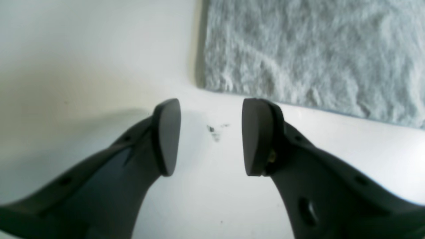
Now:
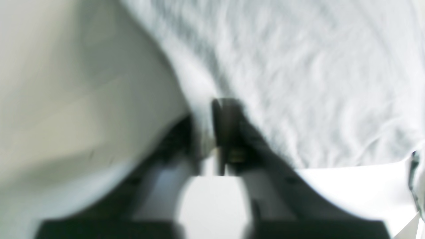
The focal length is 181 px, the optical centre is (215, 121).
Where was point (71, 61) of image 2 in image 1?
[189, 31]
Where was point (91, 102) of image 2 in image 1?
[198, 55]
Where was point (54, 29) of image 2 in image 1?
[181, 13]
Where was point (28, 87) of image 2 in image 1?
[168, 45]
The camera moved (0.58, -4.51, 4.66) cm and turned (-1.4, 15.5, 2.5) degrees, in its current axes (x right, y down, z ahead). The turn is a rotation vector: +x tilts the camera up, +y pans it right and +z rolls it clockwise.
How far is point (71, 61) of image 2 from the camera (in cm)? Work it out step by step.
Match in image 1: (189, 31)
Lens distortion: small
Corrected for the turn = (189, 31) rotated by (1.4, -15.5, -2.5) degrees = (130, 20)
Disparity in x = 130 - 71 = 59 px
Pixels from centre = 130 - 215 = -85 px
Depth = (focal length * move right - pixels from centre * move ahead) / disparity = (181 * 0.58 - (-85) * 4.66) / 59 = (104.98 - (-396.1)) / 59 = 501.08 / 59 = 8.5 cm
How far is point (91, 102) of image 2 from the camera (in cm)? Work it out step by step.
Match in image 1: (198, 55)
Lens distortion: small
Corrected for the turn = (198, 55) rotated by (1.4, -15.5, -2.5) degrees = (142, 47)
Disparity in y = 47 - 102 = -55 px
Pixels from centre = 47 - 121 = -74 px
Depth = (focal length * move down - pixels from centre * move ahead) / disparity = (181 * (-4.51) - (-74) * 4.66) / (-55) = (-816.31 - (-344.84)) / (-55) = -471.47 / (-55) = 8.6 cm
